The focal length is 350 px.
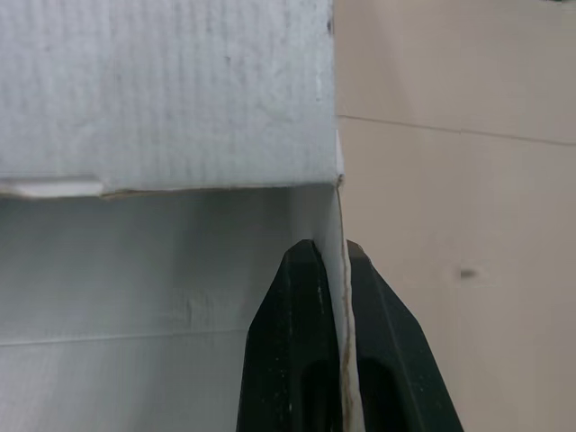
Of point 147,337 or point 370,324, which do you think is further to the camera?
point 147,337

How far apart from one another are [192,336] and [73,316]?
0.041 metres

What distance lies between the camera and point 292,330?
63 millimetres

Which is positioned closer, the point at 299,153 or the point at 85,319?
the point at 299,153

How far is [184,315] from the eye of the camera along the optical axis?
0.114 meters

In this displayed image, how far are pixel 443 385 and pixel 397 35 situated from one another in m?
0.238

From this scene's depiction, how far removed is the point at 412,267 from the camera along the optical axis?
0.464 ft

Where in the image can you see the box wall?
[172, 91]

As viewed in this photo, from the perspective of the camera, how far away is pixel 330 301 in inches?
2.70

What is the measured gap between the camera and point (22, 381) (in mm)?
106

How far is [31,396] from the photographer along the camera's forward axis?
0.343 feet

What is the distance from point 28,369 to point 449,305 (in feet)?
0.473

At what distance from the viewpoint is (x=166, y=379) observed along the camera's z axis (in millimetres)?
105

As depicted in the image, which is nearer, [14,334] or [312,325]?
[312,325]

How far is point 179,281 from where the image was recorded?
0.391ft

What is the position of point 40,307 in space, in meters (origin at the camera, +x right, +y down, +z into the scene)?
(-0.082, 0.030, 0.116)

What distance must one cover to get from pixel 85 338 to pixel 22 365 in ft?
0.063

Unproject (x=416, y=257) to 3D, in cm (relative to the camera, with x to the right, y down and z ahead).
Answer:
(5.2, 1.6, 14.4)
